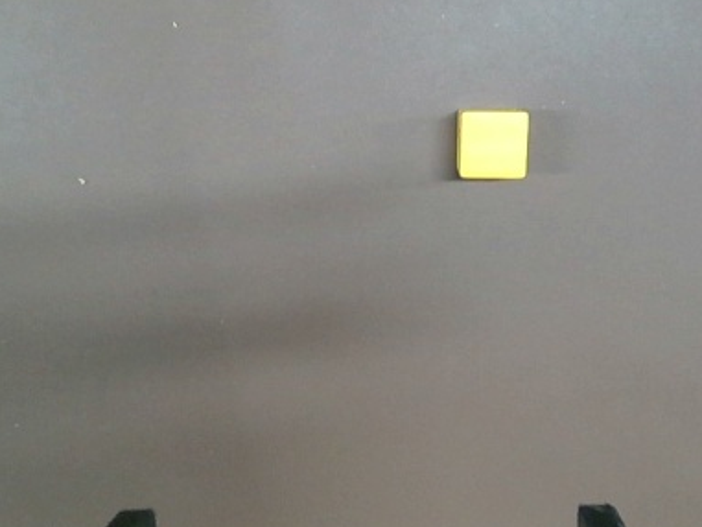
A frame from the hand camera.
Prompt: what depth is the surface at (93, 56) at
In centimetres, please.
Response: 58.5 centimetres

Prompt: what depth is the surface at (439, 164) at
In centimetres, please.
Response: 58.0 centimetres

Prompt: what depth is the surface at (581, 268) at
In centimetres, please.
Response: 58.9 centimetres

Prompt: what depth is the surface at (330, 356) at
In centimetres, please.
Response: 63.0 centimetres

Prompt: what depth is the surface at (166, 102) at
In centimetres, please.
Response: 58.9 centimetres

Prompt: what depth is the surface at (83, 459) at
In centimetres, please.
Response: 67.9 centimetres

